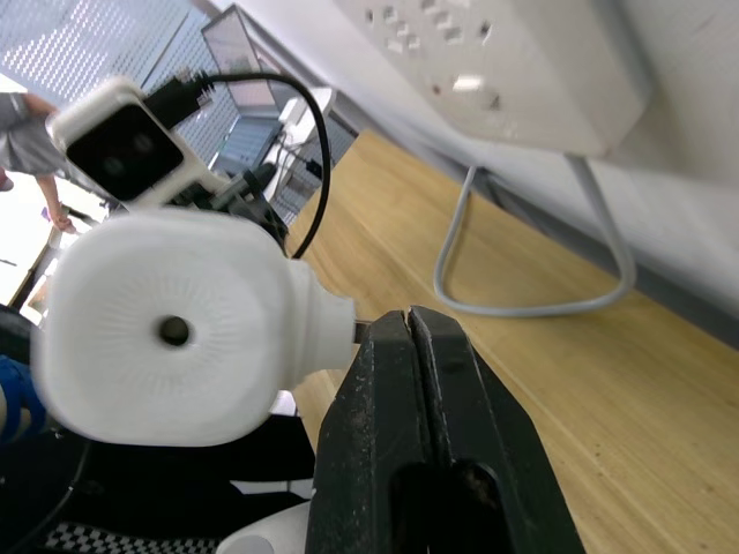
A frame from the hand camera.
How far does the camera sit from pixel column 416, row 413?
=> 0.065 metres.
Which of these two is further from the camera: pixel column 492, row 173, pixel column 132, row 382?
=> Pixel column 492, row 173.
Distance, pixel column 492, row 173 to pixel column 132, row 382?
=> 0.419 metres.
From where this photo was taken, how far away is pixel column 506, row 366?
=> 0.320 metres.
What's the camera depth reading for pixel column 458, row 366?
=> 0.072 metres.
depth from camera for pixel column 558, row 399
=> 0.283 metres.
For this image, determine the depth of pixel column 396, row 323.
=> 0.087 metres.
